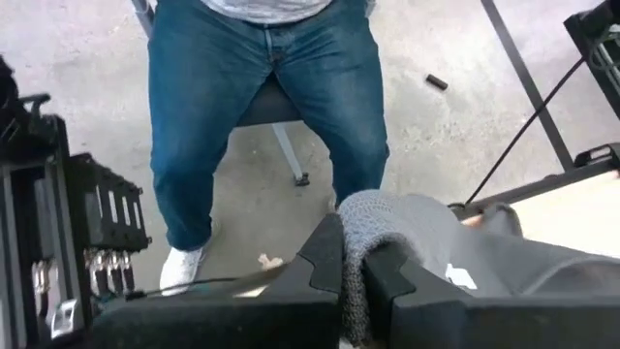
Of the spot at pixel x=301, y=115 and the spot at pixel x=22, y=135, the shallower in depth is the spot at pixel x=22, y=135.
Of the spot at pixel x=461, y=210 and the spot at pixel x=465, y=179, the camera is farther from the spot at pixel x=465, y=179.
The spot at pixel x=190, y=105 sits 66.9 centimetres from the camera.
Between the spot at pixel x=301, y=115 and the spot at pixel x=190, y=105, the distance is 28.6 centimetres.
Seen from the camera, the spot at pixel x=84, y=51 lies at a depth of 131.6 centimetres.
